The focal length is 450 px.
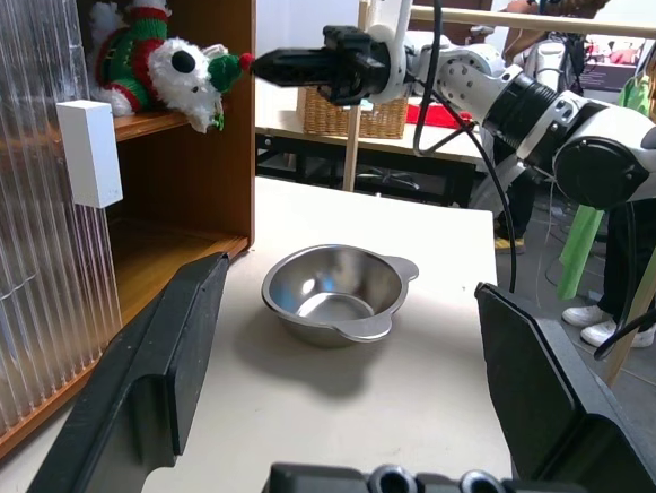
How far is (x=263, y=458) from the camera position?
0.274 m

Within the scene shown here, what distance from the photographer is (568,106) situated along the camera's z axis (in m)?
0.354

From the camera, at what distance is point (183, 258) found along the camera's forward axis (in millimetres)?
447

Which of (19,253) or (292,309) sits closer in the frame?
(19,253)

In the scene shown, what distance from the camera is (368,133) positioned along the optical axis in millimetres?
1225

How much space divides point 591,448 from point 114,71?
379 millimetres

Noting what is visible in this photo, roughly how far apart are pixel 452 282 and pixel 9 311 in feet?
1.257

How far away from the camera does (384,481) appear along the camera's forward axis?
0.060 metres

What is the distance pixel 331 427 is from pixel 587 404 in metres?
0.254

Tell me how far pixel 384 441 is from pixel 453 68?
0.306 meters

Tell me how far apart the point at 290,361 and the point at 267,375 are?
2.4 centimetres

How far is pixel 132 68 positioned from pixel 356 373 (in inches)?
11.50

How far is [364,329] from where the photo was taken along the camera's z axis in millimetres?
334

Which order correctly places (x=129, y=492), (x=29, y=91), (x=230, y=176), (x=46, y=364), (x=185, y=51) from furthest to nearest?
(x=230, y=176), (x=185, y=51), (x=46, y=364), (x=29, y=91), (x=129, y=492)

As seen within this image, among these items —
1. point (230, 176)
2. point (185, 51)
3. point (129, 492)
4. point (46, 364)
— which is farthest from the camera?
point (230, 176)

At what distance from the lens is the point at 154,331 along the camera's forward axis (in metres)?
0.073

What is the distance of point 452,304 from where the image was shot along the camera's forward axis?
0.433 meters

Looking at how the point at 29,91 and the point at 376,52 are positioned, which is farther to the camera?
the point at 376,52

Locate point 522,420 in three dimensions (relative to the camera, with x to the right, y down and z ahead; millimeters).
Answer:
(37, 33, 84)

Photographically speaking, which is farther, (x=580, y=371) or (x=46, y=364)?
(x=46, y=364)

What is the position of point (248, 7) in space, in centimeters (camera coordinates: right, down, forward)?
(-6.7, -20.4, 37.7)

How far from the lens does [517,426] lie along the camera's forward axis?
0.085 metres

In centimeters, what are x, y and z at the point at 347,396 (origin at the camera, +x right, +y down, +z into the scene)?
(1.4, 11.0, 32.6)
